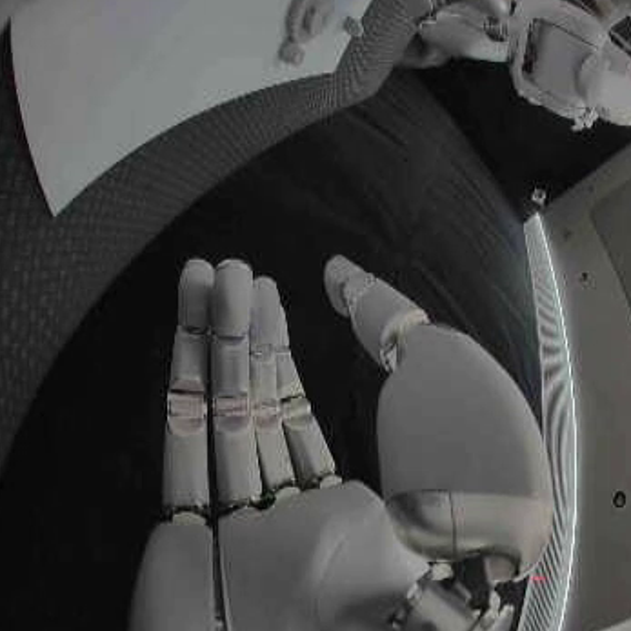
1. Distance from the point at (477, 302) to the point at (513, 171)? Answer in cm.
195.4 cm
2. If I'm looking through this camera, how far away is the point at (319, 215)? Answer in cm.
80.4 cm
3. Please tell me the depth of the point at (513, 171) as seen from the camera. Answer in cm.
196.4 cm
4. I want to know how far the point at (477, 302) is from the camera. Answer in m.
1.113 m
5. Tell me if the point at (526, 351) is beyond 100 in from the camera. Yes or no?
No
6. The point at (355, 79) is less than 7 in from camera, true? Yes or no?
No
